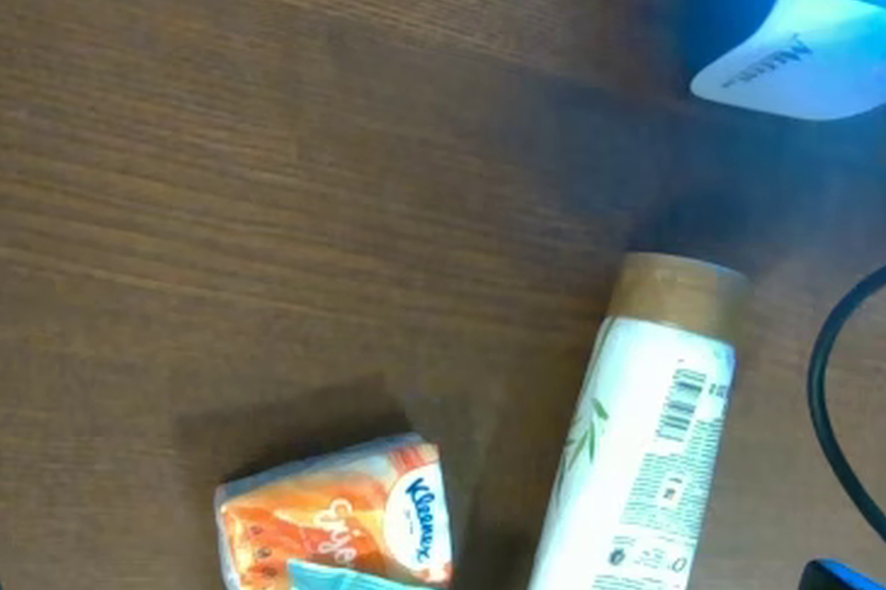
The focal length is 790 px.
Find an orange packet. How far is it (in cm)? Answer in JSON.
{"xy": [348, 508], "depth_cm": 25.6}
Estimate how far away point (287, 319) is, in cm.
27.7
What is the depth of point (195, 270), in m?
0.266
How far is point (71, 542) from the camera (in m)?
0.255
